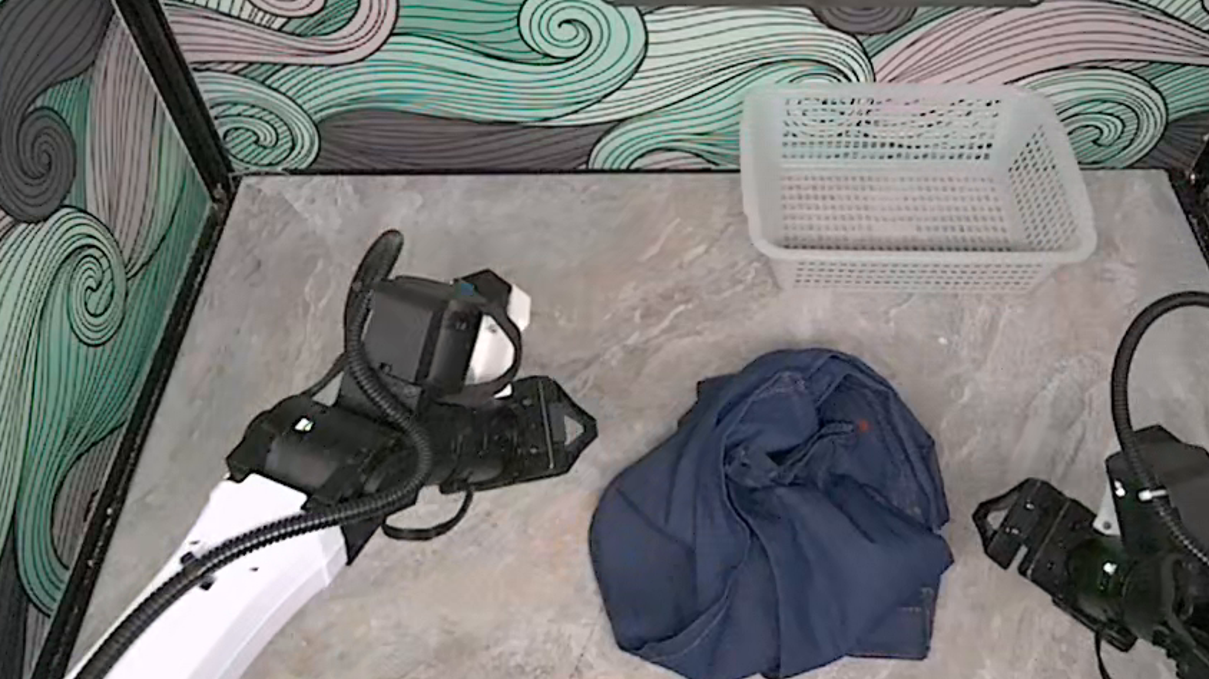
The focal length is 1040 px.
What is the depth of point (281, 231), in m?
1.20
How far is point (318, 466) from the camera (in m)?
0.53
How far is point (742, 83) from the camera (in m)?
1.21
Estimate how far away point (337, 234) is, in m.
1.20
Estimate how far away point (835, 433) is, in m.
0.93
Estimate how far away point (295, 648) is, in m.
0.88
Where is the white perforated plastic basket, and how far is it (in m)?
(850, 185), 1.239 m
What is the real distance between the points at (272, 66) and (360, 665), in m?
0.67
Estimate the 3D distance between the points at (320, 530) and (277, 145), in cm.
85.5
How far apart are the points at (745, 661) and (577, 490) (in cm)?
22.2
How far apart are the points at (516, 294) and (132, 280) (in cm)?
57.7
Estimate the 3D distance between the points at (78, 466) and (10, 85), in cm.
36.0
